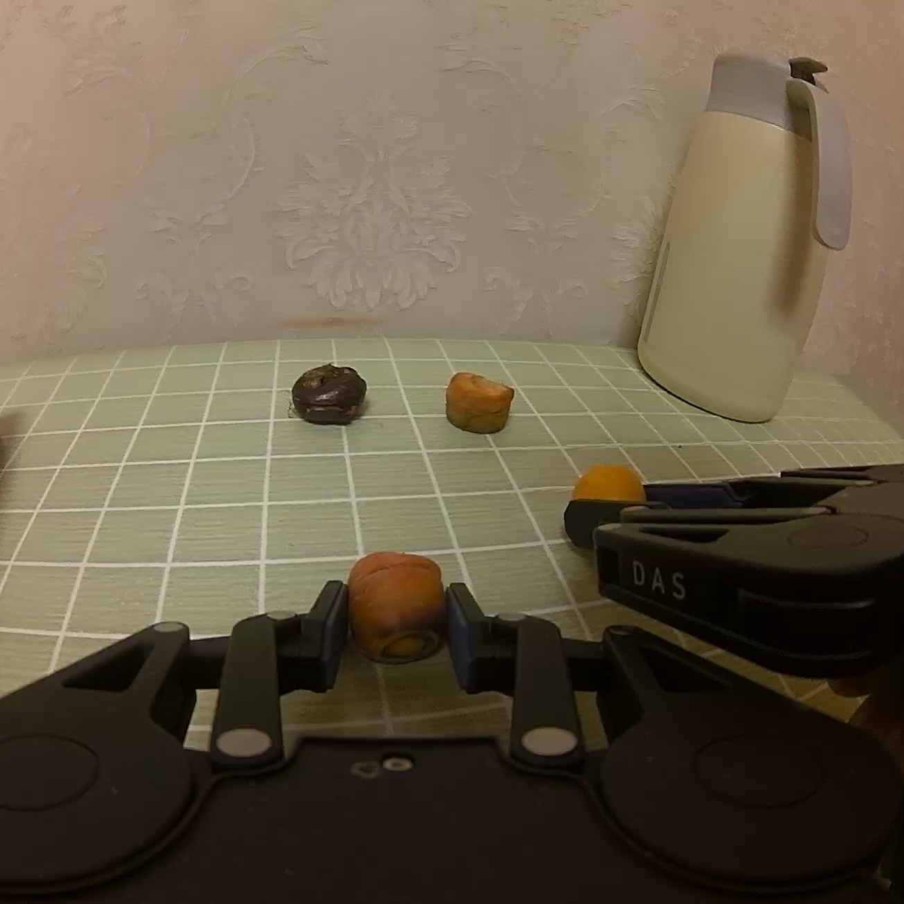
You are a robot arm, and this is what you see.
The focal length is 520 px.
Because of the tall cream thermos jug, which side of the frame is the safe lane, left or right?
a. right
b. left
b
Starting a slow downward pan at the top of the picture, which would a viewer see before the other: the orange fruit chunk or the tall cream thermos jug?
a. the tall cream thermos jug
b. the orange fruit chunk
a
If an object sitting exactly at the photo's centre swapped places with the tall cream thermos jug, which way would that object move, right or left?
a. left
b. right
b
Which way does the dark brown fruit at x=332, y=396 slide in the picture if it's pulled toward the orange fruit chunk, left or right?
a. right
b. left
a
If the wrist camera were rolled a half turn about its viewing axis before the shot, which side of the dark brown fruit at x=332, y=396 would the orange fruit chunk appear on, right or left?
a. left
b. right
a
